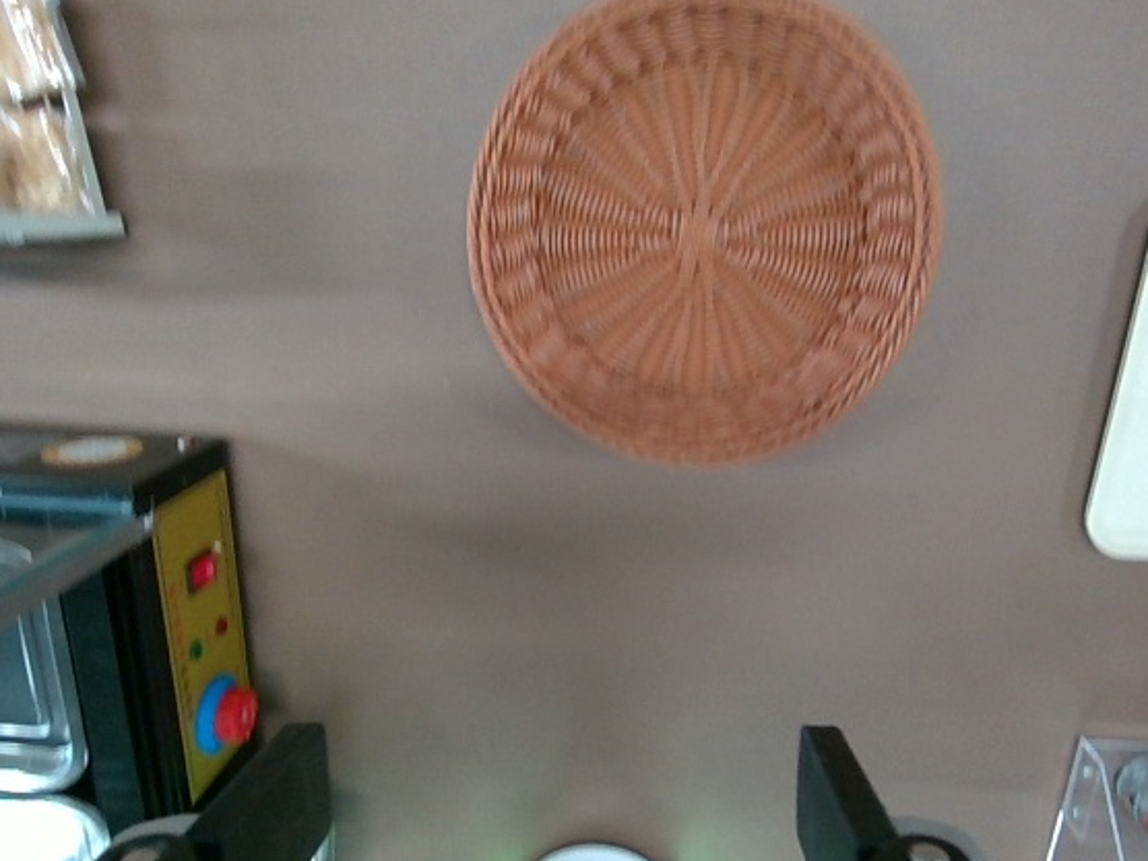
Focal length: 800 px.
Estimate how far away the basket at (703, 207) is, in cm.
48.7
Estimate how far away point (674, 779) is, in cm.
68.7
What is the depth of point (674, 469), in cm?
60.0
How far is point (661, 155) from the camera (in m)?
0.521
